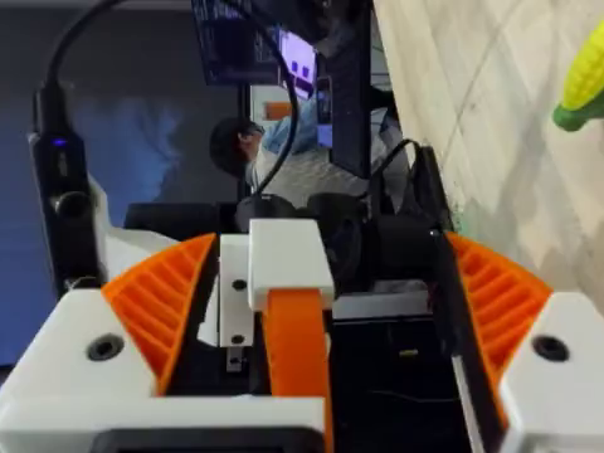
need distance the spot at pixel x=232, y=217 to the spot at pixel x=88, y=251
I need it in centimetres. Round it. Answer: Roughly 10 centimetres.
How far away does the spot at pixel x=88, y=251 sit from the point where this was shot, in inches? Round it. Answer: Roughly 12 inches.
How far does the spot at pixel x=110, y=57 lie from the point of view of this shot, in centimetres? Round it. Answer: Roughly 232 centimetres.
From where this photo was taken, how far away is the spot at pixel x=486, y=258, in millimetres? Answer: Roughly 155 millimetres.
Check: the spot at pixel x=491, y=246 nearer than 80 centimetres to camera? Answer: Yes.
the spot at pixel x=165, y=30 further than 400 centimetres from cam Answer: No.
